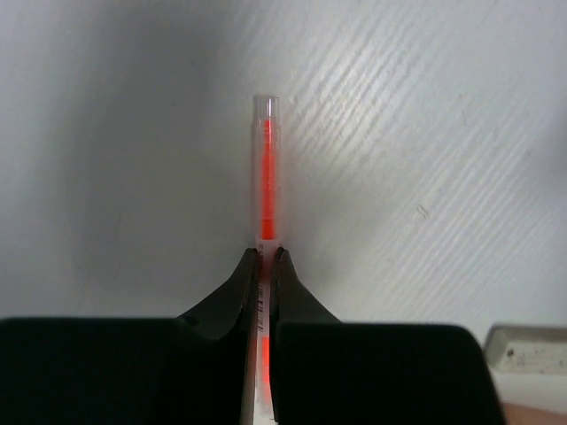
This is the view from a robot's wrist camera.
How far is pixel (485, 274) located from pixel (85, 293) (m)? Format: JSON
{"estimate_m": 0.181}

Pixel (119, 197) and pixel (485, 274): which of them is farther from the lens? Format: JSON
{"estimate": "pixel (485, 274)"}

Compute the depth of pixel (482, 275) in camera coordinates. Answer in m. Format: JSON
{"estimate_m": 0.161}

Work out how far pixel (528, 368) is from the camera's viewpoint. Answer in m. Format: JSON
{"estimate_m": 0.172}

